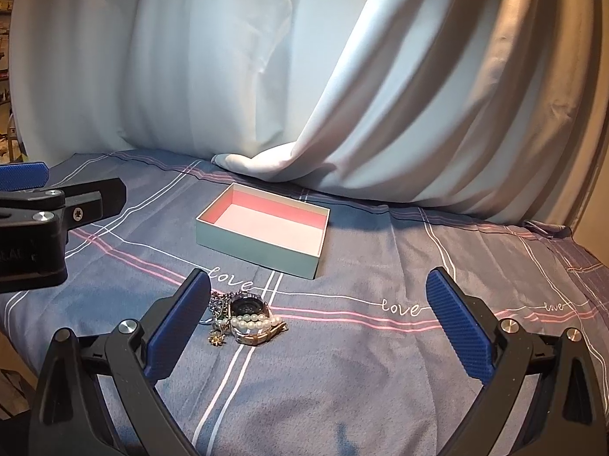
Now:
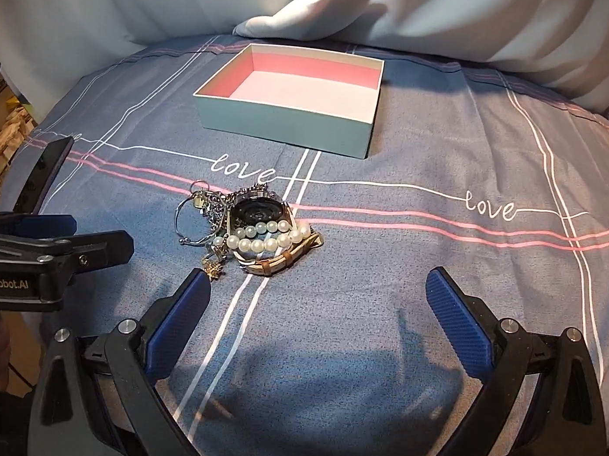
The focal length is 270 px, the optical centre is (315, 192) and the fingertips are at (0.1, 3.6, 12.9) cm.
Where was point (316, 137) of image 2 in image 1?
[280, 263]
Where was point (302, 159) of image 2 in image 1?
[270, 277]
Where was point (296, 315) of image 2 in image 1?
[275, 367]
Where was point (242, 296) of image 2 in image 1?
[239, 356]
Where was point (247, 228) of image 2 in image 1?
[238, 316]
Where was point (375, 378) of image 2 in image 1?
[328, 398]
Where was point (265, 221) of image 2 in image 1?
[250, 313]
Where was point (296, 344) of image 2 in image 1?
[277, 382]
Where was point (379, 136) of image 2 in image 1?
[323, 265]
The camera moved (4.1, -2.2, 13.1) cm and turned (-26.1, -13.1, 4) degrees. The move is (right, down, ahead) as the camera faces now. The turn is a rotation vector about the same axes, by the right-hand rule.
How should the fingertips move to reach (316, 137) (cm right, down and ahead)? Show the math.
In image 1: (280, 263)
Lens distortion: small
Corrected for the turn = (280, 263) rotated by (26.1, 13.1, -4) degrees = (344, 137)
Shift in x = 344 − 316 = 28 px
Pixels from centre = 344 − 315 = 29 px
Depth = (focal length × move right − pixels from centre × move ahead) / shift = (270 × 4.1 − 29 × 13.1) / 28 = (1107 − 379.9) / 28 = 727.1 / 28 = 26.0 cm
Right of the camera = (x − centre x) × depth / focal length = (316 − 315) × 26.0 / 270 = 0.1 cm
Down from the camera = (y − centre y) × depth / focal length = (137 − 192) × 26.0 / 270 = -5.3 cm
Offset = (right, down, depth) − fingertips = (0.1, -5.3, 26.0) − (0.1, 3.6, 12.9) = (0.0, -8.9, 13.1) cm
Between the fingers? no
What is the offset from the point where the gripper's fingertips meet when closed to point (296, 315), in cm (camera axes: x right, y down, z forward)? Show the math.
In image 1: (275, 367)
Lens distortion: too large to triangulate
Depth by eye ≈ 16.4 cm
Right of the camera ≈ -1.2 cm
Down from the camera ≈ 8.1 cm
Offset = (right, down, depth) − fingertips = (-1.2, 8.1, 16.4) − (0.1, 3.6, 12.9) = (-1.3, 4.5, 3.5) cm
Between the fingers? no
